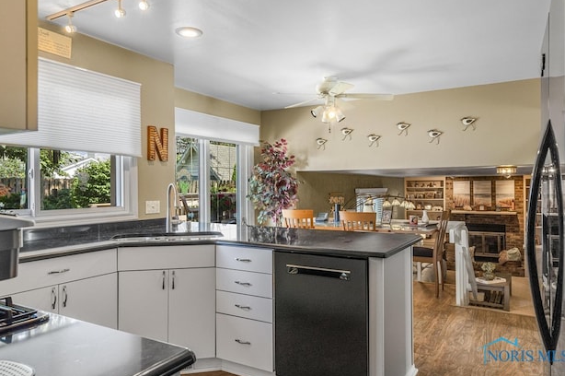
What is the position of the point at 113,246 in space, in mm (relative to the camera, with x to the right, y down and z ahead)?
(-1091, 377, 2605)

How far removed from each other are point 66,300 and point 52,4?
1798mm

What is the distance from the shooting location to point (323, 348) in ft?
7.54

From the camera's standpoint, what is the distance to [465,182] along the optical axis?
28.5 feet

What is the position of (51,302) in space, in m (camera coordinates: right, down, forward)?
(-1.29, 0.64, 2.25)

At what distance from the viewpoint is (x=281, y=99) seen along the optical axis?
199 inches

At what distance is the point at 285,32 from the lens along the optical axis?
9.53 feet

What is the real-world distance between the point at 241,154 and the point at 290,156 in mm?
694

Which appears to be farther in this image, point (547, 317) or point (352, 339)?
point (352, 339)

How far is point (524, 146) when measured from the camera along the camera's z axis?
4152 mm

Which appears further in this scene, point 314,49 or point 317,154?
point 317,154

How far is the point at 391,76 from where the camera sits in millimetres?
3996

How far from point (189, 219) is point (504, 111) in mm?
3689

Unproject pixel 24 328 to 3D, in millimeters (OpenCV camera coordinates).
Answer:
(-673, 366, 1055)

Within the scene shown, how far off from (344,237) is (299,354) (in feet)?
2.68

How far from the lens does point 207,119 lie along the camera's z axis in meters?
4.79

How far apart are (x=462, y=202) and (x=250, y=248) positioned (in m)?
7.39

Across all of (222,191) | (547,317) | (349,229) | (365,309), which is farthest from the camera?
(222,191)

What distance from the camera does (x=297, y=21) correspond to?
2712 mm

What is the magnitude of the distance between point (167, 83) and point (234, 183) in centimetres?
211

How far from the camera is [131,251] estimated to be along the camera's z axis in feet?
8.74

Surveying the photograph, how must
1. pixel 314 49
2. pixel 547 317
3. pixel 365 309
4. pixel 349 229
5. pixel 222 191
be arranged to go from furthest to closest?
pixel 222 191 → pixel 349 229 → pixel 314 49 → pixel 365 309 → pixel 547 317

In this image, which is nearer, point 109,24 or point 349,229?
point 109,24
